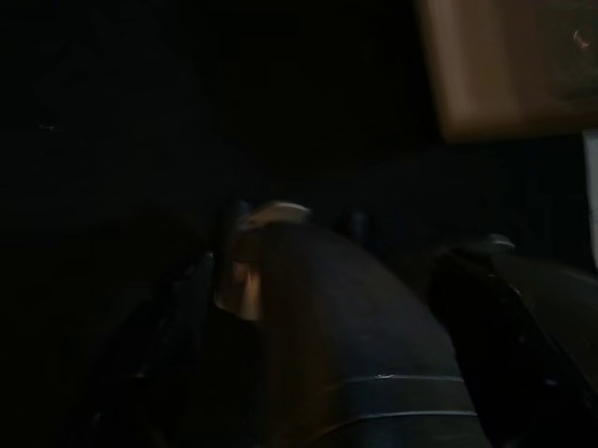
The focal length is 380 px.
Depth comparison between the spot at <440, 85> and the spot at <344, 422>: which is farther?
The spot at <440, 85>
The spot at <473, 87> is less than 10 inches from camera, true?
No
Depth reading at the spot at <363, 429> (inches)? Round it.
4 inches
